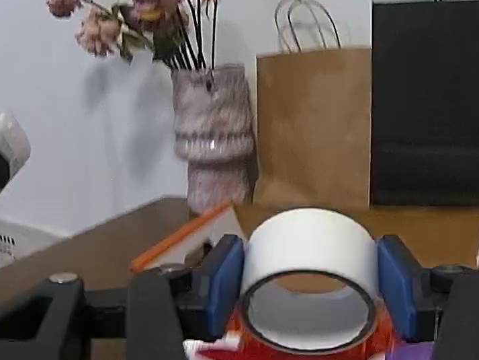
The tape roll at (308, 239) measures 3.5 centimetres across.
